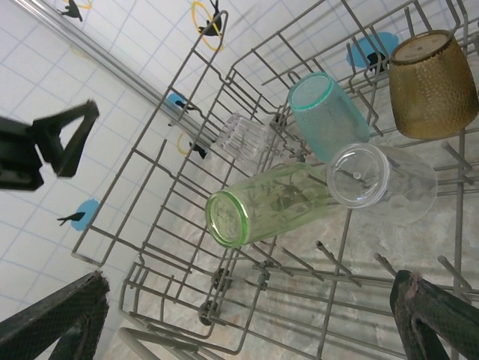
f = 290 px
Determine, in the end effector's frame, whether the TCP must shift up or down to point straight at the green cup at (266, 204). down
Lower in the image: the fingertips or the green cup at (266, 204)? the fingertips
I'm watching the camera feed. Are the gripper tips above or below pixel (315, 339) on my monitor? above
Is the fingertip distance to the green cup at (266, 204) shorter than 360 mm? yes
